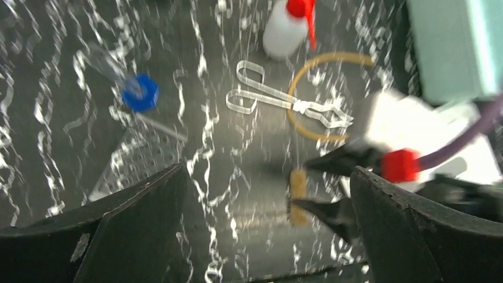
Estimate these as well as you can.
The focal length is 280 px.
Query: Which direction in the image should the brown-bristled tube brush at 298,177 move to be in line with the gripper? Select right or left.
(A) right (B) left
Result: B
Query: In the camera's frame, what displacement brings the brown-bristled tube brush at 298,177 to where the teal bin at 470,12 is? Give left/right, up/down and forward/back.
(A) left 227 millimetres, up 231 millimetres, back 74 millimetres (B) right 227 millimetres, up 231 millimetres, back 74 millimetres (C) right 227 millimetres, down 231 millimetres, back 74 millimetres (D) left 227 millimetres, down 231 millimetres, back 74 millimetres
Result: B
